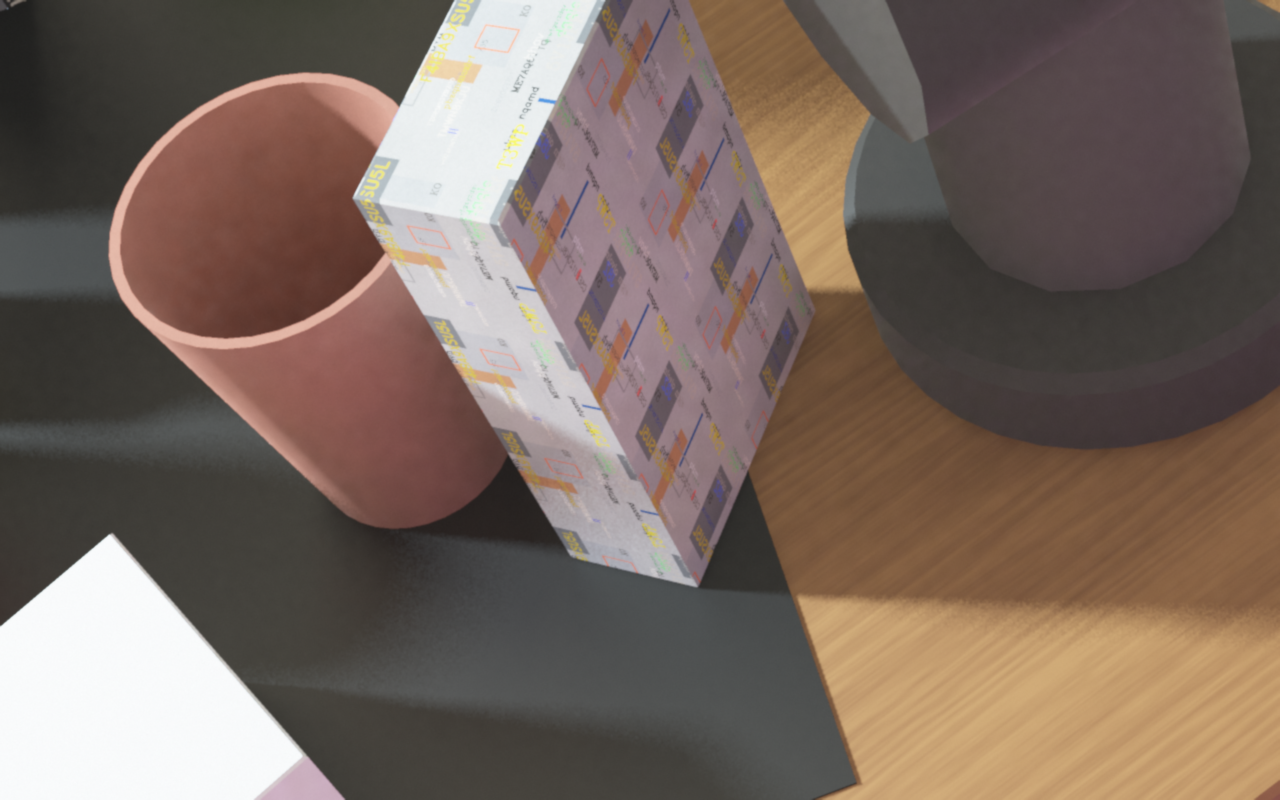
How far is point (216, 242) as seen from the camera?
2.533 ft

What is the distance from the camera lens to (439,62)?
0.659 meters

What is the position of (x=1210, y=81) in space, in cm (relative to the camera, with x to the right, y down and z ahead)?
(13.9, -7.8, 69.7)

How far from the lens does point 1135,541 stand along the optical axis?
0.736m

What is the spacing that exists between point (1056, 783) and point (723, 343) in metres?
0.143

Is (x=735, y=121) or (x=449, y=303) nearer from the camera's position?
(x=449, y=303)

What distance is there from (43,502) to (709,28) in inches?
9.67

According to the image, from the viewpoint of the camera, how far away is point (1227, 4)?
776mm

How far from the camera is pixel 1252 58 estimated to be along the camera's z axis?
0.764 metres

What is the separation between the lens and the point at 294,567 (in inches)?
31.69

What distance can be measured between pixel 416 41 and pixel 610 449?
0.238 meters

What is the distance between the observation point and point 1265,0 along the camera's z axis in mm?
817

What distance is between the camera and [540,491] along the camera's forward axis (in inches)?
29.47

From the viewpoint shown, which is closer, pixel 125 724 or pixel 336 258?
pixel 125 724

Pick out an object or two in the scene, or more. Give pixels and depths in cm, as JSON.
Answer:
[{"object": "cup", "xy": [281, 256], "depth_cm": 79.0}]

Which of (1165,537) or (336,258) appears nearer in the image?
(1165,537)

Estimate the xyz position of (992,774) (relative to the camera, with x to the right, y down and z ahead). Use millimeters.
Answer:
(88, 93, 712)

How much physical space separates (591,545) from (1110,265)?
0.157 metres
